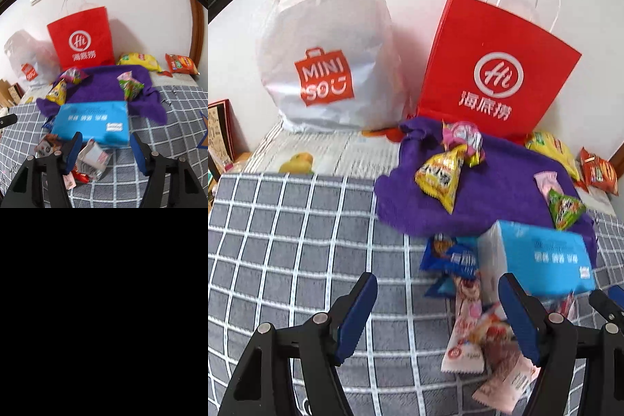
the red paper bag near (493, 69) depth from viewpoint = 27.0 cm
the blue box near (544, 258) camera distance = 19.5 cm
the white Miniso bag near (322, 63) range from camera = 22.7 cm
